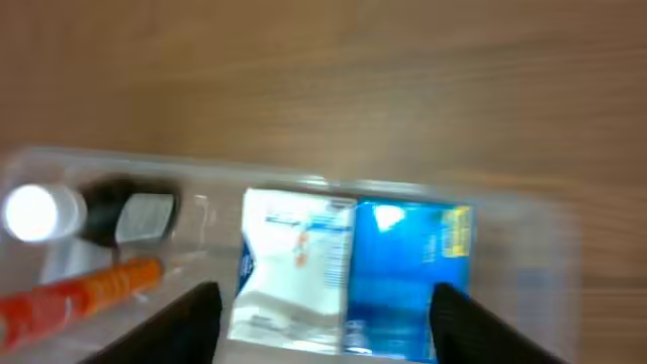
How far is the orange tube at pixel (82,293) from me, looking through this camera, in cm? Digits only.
19.9
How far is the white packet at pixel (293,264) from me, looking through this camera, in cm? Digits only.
22.8
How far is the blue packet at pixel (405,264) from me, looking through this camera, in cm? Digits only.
22.6
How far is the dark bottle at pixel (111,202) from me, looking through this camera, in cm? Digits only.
21.2
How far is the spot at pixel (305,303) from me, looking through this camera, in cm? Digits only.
22.5
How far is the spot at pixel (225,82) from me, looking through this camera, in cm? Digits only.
28.5
